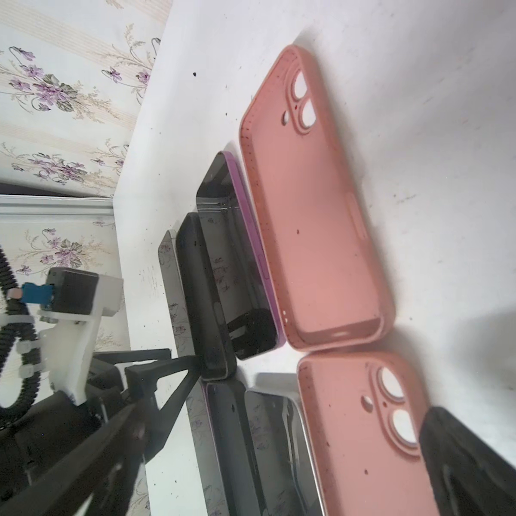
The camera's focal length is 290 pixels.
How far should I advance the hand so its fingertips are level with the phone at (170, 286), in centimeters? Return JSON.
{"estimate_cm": 25.0}
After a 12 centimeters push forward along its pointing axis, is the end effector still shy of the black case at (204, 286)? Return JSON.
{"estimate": true}
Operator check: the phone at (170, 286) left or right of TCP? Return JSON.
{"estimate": "left"}
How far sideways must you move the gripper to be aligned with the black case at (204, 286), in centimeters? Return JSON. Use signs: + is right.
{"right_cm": -7.0}
